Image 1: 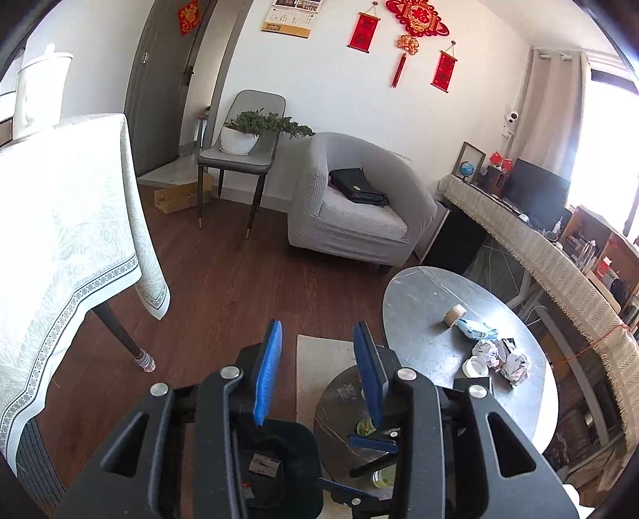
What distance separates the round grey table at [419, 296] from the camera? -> About 43 centimetres from the camera.
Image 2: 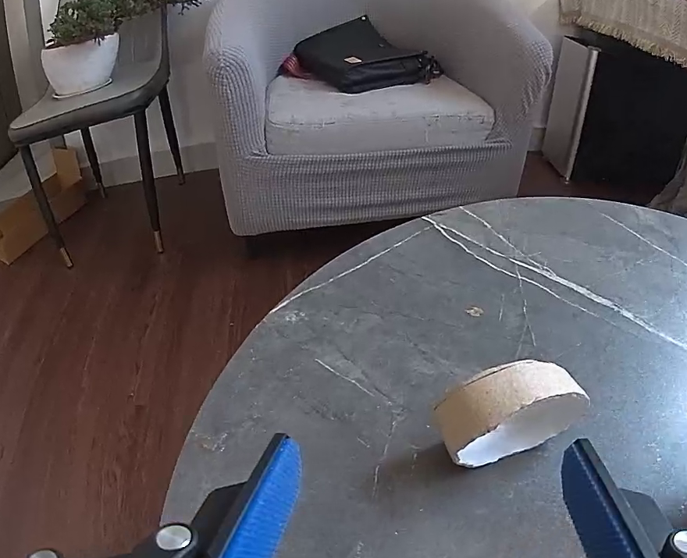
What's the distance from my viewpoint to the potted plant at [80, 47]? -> It's 95 centimetres away.
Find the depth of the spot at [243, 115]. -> 86 centimetres, roughly.
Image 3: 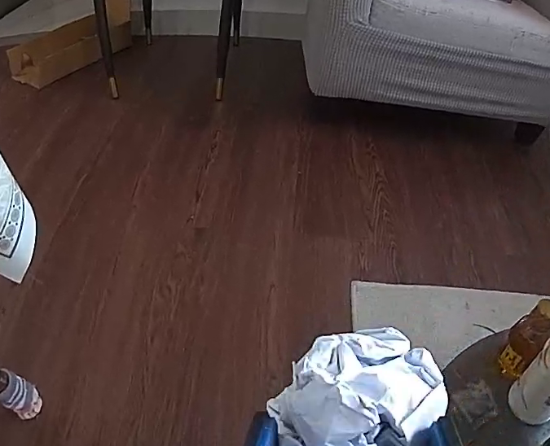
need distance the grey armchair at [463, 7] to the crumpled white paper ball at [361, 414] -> 109 centimetres or so.
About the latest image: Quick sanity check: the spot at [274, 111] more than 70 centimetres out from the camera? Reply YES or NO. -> YES
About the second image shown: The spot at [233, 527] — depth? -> It's about 8 centimetres away.
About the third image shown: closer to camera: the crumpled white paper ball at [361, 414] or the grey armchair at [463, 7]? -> The crumpled white paper ball, by the look of it.
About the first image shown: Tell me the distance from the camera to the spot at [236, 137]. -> 114 centimetres.
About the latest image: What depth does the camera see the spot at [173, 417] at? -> Its depth is about 66 centimetres.
